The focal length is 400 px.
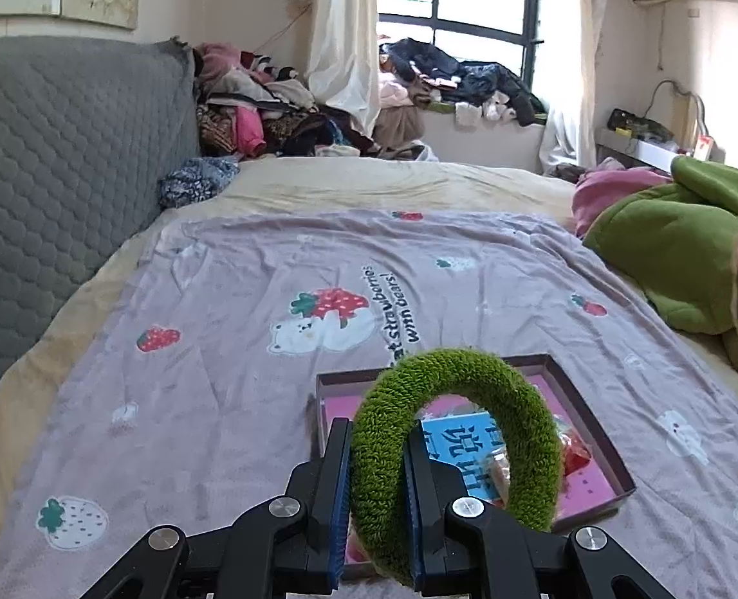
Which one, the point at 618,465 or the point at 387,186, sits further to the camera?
the point at 387,186

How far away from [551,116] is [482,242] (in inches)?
97.58

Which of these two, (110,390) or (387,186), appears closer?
(110,390)

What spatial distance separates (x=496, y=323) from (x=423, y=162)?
44.89 inches

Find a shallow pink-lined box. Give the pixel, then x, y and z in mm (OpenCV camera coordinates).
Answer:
(592, 421), at (255, 136, 387)

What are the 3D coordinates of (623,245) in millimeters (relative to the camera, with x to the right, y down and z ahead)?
(554, -127, 739)

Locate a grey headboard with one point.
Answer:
(0, 208)

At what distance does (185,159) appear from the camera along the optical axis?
4.348 feet

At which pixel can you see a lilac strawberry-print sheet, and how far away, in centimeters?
(232, 337), 52.4 centimeters

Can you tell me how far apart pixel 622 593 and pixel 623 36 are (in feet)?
11.892

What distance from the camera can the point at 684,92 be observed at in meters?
2.043

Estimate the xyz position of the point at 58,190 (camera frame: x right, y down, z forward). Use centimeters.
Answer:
(-64.3, -23.9, 61.5)

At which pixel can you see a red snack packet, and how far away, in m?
(576, 453), 0.323 m

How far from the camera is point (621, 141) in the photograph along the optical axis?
7.976ft

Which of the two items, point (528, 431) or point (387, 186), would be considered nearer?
point (528, 431)

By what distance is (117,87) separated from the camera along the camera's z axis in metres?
0.848

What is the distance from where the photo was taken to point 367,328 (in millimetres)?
560

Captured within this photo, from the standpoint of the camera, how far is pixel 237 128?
1.557m

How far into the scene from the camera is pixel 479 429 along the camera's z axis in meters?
0.411

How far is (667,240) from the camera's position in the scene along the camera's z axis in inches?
25.25

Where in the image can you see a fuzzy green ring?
(457,453)

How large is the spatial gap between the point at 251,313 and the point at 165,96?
109.4 cm
